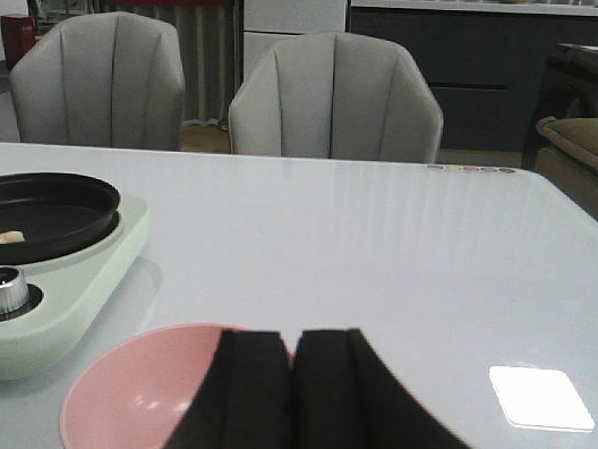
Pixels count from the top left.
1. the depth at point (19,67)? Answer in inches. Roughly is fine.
It's about 59 inches away.
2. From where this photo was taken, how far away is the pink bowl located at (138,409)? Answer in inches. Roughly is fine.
Close to 13 inches.
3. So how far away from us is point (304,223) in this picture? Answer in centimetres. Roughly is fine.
Maybe 68 centimetres.
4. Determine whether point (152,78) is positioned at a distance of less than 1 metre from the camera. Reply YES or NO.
NO
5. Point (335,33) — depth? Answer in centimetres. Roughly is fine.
135 centimetres from the camera.
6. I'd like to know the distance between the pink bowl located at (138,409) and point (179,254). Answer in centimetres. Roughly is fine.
Somewhere around 26 centimetres.
